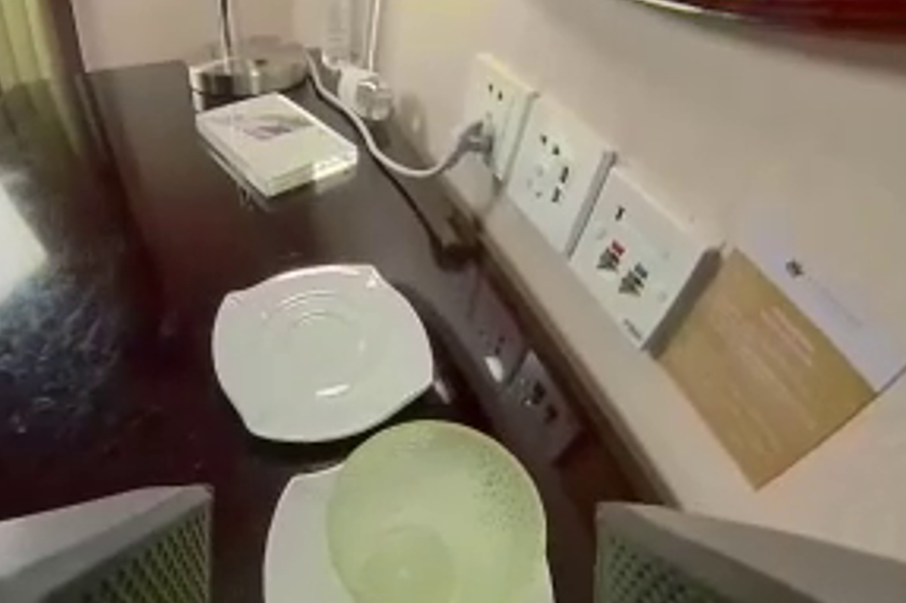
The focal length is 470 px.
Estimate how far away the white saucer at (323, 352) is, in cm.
31.7
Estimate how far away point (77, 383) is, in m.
0.28
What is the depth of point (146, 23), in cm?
108.8
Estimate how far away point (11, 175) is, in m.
0.44
